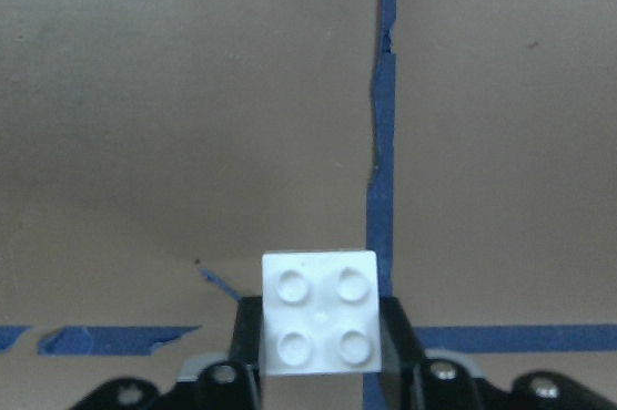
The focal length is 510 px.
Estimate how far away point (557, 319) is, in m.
0.190
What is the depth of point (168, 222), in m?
0.184
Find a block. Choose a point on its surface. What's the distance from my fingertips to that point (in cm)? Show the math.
Where the fingertips would meet: at (320, 333), depth ≈ 16.0 cm
Block: at (321, 298), depth ≈ 14.0 cm
Forward = object depth - fingertip depth = 14.0 - 16.0 = -2.0 cm
Right of the fingertips ≈ -0.1 cm
Down from the fingertips ≈ -1.7 cm
Total distance = √(forward² + right² + down²) = √((-2.0)² + (-0.1)² + (-1.7)²) = 2.6 cm
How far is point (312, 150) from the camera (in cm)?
18.8
